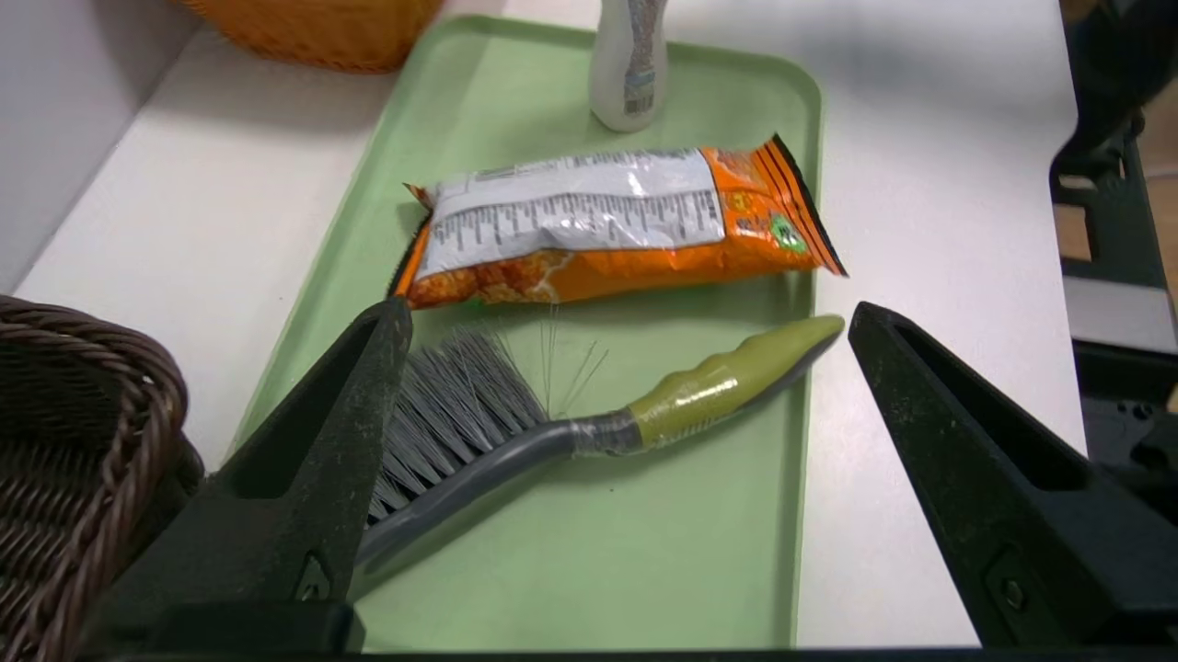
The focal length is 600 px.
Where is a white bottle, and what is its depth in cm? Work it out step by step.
Pixel: (628, 67)
Opposite edges: (591, 65), (666, 65)
Size in pixels = 666 - 591 = 75 px
True size ≈ 4.3 cm
Distance = focal length · true size / size in pixels = 600 · 4.3 / 75 = 34.4 cm
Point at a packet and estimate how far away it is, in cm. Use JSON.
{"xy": [571, 228], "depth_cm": 27.6}
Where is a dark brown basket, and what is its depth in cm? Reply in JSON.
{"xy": [92, 530], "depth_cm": 18.2}
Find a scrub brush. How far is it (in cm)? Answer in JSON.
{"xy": [472, 433], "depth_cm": 24.9}
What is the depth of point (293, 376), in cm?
30.7
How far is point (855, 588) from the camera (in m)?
0.264
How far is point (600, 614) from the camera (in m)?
0.259
